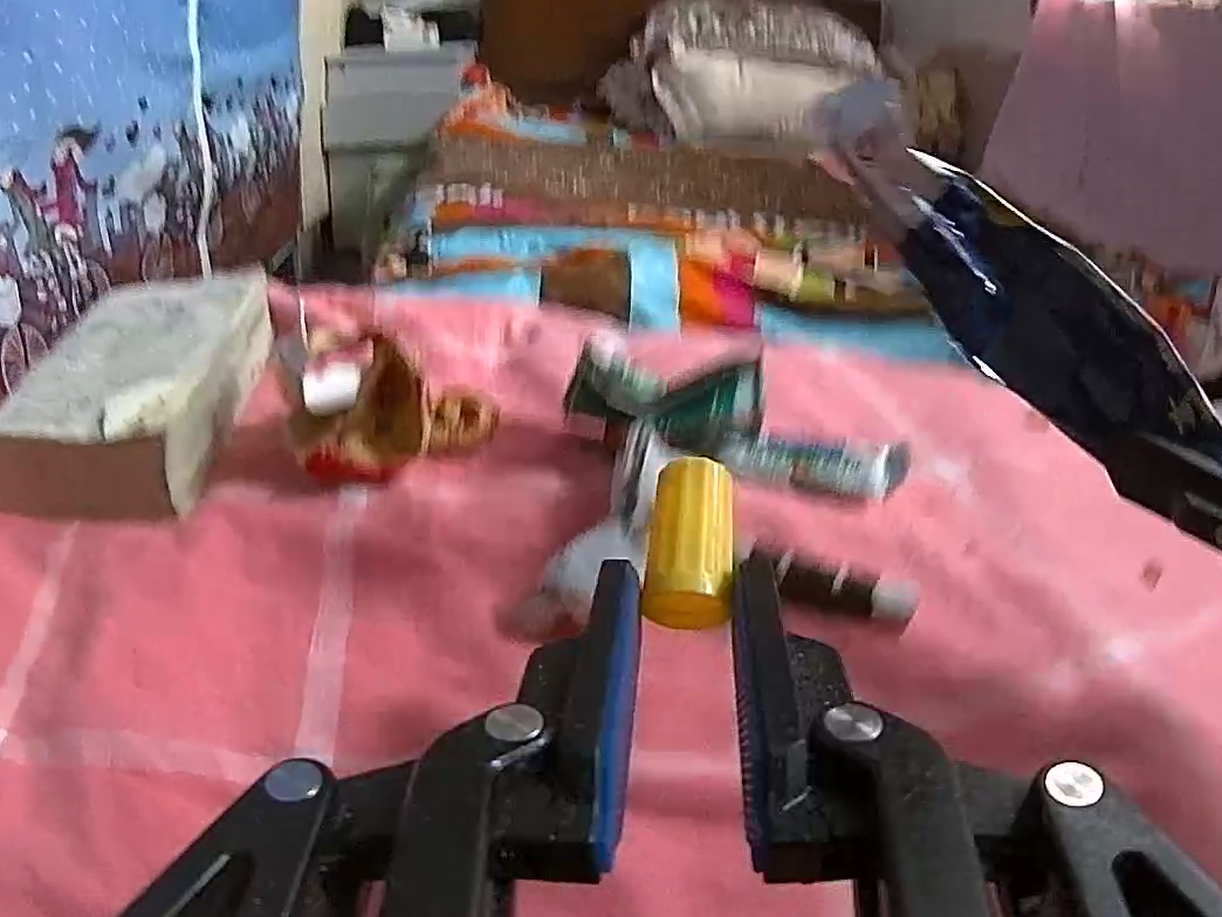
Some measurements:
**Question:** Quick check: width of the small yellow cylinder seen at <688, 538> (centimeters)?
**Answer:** 1.5 centimeters

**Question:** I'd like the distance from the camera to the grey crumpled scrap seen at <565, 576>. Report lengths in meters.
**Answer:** 0.168 meters

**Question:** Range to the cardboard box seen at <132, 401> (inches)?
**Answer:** 7.3 inches

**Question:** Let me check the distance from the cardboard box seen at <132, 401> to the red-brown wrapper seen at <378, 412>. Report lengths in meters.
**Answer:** 0.088 meters

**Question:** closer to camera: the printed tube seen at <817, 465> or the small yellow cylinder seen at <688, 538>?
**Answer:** the small yellow cylinder

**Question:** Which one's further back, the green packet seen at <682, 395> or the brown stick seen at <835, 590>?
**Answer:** the green packet

